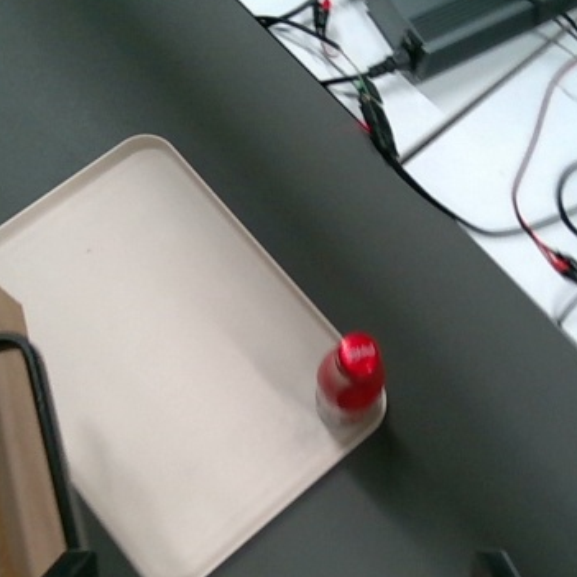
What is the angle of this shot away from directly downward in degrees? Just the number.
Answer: 19
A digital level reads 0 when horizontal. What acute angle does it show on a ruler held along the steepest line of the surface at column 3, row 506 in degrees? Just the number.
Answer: 87
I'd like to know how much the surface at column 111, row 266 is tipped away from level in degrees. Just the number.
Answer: 1
